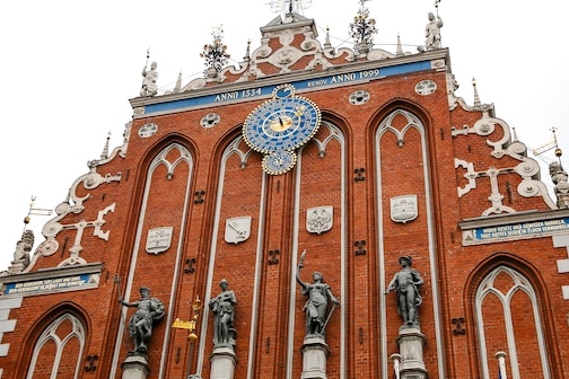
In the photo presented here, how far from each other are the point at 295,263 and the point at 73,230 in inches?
173

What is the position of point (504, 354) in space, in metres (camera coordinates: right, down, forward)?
(3.08, 2.32, 11.92)

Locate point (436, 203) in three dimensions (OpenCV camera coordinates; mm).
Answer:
(2521, 234, 14199)

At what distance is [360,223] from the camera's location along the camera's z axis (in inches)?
563

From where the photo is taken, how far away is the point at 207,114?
17.0 meters

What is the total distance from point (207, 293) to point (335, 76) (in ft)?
16.7

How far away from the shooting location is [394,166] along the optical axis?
15051 millimetres

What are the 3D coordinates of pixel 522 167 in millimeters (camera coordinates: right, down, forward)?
(3958, -367, 14234)

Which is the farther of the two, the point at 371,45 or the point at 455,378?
the point at 371,45

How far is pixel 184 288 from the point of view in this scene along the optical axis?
1448 cm

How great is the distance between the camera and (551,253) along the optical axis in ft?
42.6

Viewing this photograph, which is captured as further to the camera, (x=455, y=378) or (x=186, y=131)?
(x=186, y=131)

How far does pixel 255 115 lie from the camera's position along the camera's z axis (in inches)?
649

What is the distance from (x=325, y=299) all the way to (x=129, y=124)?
6.33 m

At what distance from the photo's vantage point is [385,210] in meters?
14.5

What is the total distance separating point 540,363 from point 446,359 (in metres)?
1.32

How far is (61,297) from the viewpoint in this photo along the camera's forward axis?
15001 mm

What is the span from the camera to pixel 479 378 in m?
12.2

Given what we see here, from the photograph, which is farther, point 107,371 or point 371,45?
point 371,45

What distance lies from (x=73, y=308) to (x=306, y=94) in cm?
591

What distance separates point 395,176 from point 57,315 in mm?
6353
